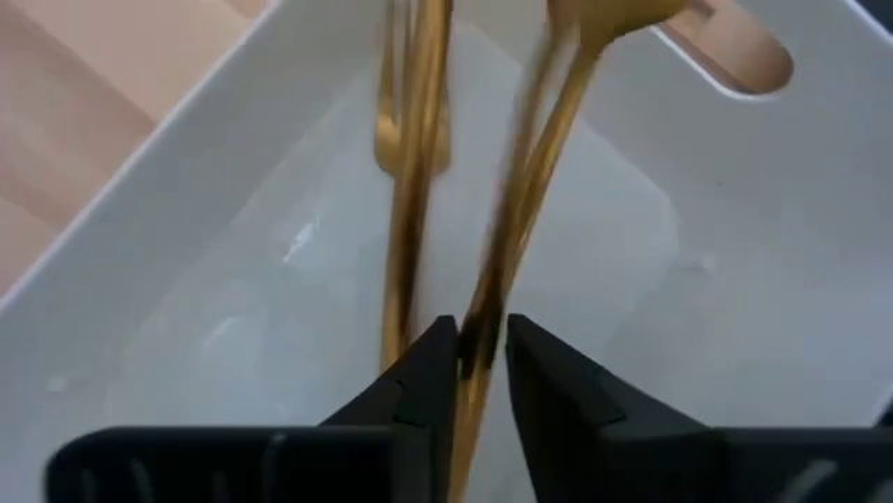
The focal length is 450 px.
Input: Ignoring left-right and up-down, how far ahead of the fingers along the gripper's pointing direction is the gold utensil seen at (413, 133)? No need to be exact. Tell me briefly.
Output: It's 6 cm.
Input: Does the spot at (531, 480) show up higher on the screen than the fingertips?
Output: No.
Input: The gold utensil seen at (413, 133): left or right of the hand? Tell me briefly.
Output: Left!
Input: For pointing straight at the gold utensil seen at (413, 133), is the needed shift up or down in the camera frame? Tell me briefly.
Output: Needs to go up.
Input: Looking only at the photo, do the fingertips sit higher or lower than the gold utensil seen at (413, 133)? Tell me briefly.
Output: In the photo, the fingertips appear lower than the gold utensil seen at (413, 133).
